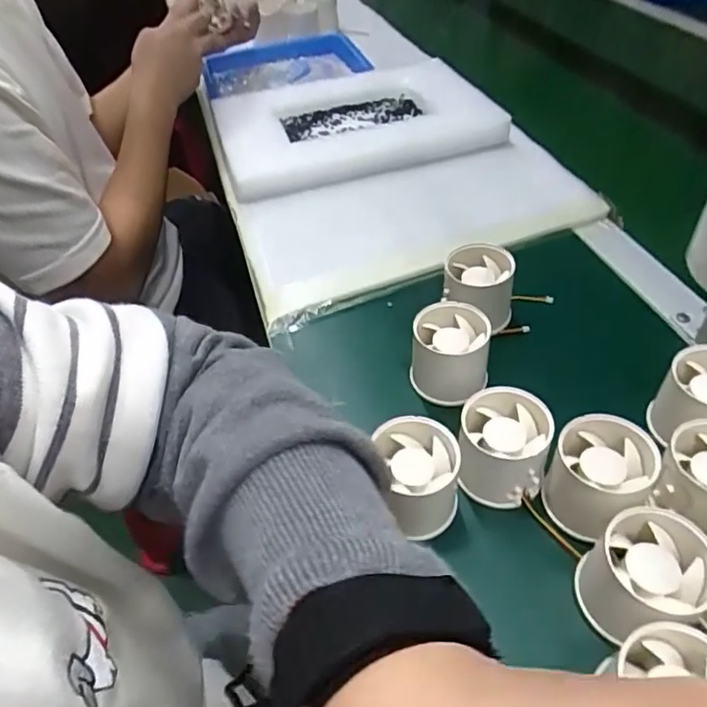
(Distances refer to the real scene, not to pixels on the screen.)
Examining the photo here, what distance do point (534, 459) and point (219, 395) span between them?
17.8 centimetres

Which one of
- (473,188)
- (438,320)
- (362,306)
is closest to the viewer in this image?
(438,320)

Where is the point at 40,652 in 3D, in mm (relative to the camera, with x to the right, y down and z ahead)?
(-102, 97, 185)

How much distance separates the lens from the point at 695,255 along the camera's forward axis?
0.188 metres

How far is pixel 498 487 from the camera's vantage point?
334 mm

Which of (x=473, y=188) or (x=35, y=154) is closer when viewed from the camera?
(x=35, y=154)

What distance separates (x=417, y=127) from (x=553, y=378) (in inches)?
11.72

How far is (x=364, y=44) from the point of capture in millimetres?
877

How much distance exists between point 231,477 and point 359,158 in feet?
1.606

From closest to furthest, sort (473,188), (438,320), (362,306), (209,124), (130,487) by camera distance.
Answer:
(130,487), (438,320), (362,306), (473,188), (209,124)

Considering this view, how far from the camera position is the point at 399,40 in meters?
0.888

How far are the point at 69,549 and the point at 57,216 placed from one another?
1.368 ft

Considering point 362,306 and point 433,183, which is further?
point 433,183

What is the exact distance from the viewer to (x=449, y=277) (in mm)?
420

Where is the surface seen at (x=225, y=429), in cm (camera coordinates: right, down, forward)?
(-5.0, 3.0, 22.2)

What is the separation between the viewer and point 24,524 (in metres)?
0.203

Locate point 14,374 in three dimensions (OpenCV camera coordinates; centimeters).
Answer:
(-12.5, 0.8, 21.1)

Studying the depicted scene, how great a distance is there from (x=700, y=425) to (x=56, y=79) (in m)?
0.704

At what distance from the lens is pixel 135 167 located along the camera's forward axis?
2.611 ft

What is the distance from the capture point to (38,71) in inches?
23.09

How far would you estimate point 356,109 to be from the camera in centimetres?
69.7

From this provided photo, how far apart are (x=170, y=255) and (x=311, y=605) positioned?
0.801 m

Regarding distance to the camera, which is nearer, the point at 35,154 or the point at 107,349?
the point at 107,349
